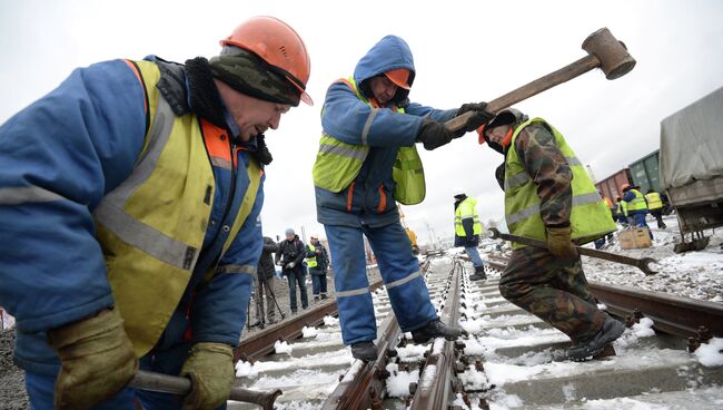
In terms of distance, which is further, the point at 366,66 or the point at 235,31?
the point at 366,66

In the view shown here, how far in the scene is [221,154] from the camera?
4.61ft

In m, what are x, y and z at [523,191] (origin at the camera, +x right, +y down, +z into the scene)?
(1.19, -0.10, 2.80)

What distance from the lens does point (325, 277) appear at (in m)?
11.7

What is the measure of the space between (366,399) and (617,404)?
1.21 meters

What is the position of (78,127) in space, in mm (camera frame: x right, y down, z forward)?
(-668, -183, 902)

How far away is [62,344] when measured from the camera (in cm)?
87

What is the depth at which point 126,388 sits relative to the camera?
1.07 metres

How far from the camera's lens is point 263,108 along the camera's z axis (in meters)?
1.49

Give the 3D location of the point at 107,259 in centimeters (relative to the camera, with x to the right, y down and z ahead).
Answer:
(-72, 15, 108)

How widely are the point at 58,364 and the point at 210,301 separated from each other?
0.54 m

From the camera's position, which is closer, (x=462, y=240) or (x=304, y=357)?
(x=304, y=357)

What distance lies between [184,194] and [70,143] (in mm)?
356

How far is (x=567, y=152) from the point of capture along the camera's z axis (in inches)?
110

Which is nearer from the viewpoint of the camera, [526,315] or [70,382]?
[70,382]

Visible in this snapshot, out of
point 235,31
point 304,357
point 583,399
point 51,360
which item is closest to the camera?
point 51,360

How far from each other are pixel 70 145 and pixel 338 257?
6.36 feet

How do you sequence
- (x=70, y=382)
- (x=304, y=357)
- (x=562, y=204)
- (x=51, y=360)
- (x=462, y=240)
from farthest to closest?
(x=462, y=240), (x=304, y=357), (x=562, y=204), (x=51, y=360), (x=70, y=382)

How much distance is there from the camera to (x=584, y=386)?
1.98 metres

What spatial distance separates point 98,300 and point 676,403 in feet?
7.24

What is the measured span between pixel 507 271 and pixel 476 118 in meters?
1.15

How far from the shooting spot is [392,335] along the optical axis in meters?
3.34

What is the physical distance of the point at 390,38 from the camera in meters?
2.70
